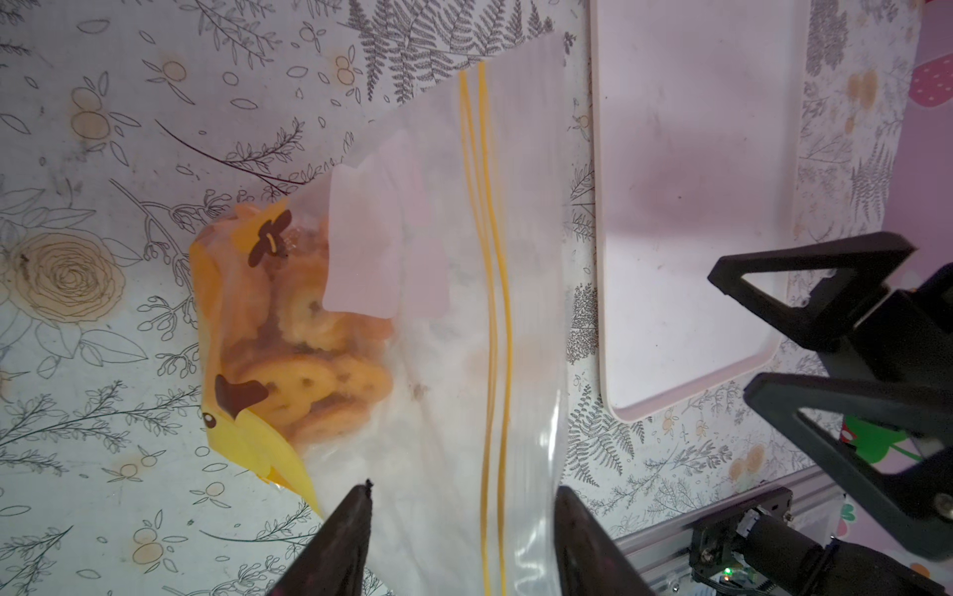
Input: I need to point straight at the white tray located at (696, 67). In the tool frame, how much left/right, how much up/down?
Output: Right: 200 millimetres; up: 133 millimetres.
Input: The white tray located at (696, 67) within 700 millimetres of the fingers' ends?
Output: Yes.
